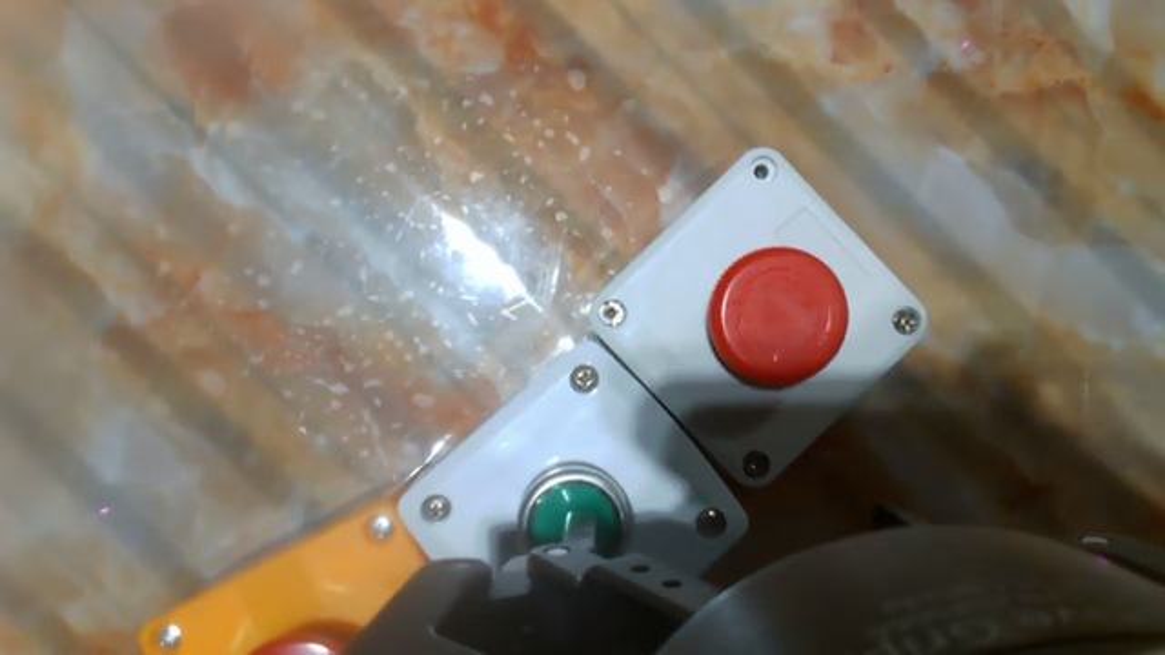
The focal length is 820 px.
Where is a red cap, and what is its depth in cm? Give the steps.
Location: (778, 312)
Endpoints: (709, 317), (847, 317)
Size in the image = 847 − 709 = 138 px
Real size ≈ 3.4 cm
Distance from the camera = focal length × real size / size in the image = 820 × 3.4 / 138 = 20.2 cm
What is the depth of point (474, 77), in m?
0.29
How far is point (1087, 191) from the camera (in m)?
0.31
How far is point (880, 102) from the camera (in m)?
0.30
